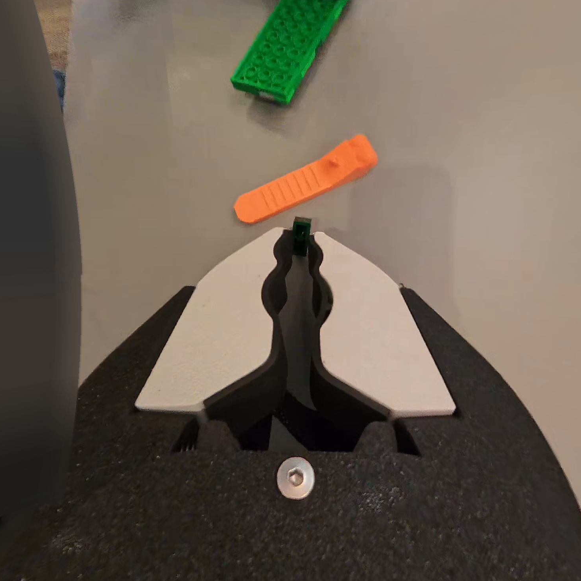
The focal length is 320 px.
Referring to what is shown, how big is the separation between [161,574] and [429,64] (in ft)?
0.688

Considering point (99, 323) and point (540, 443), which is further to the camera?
point (99, 323)

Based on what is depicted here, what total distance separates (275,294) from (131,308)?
99 millimetres

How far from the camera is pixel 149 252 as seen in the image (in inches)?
6.54

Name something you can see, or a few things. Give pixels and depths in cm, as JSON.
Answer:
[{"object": "orange brick separator", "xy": [305, 180], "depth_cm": 15.3}]

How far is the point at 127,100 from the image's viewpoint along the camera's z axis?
177mm

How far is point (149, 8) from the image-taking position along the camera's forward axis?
0.595ft

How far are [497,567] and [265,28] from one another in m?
0.209

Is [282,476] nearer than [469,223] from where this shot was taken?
Yes

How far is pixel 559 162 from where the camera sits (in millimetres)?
140

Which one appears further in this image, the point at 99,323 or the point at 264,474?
the point at 99,323

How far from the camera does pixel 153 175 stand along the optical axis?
0.170 m

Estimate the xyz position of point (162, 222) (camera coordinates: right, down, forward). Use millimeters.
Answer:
(-67, -37, 167)

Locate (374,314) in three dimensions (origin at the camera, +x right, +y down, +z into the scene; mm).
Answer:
(23, 6, 86)

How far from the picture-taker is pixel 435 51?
0.154 meters

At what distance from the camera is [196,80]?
172 millimetres

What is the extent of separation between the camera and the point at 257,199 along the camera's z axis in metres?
0.155

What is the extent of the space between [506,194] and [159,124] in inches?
7.28
